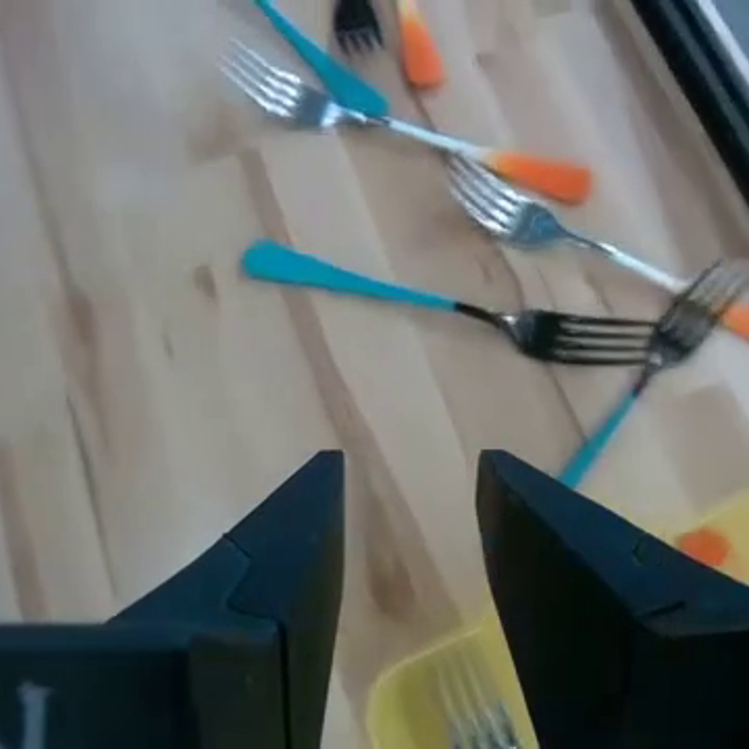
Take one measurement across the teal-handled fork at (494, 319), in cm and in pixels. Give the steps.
Actual size ≈ 20.5 cm
Edge pixels: (243, 265), (645, 352)
Apparent size = sqrt((645 - 243)^2 + (352 - 265)^2) = 411 px
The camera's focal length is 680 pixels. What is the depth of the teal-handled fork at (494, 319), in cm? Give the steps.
Distance = focal length * actual size / apparent size = 680 * 20.5 / 411 = 33.9 cm
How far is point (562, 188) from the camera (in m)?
0.35
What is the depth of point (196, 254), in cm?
35.5
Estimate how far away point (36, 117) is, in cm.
38.3
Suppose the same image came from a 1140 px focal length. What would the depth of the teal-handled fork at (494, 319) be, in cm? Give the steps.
Distance = focal length * actual size / apparent size = 1140 * 20.5 / 411 = 56.9 cm
